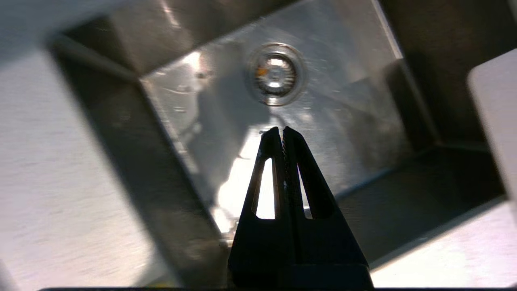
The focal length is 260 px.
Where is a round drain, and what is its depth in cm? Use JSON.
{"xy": [275, 65], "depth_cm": 49.1}
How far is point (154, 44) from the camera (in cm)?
39.9
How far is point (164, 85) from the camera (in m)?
0.475
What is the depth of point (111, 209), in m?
0.300
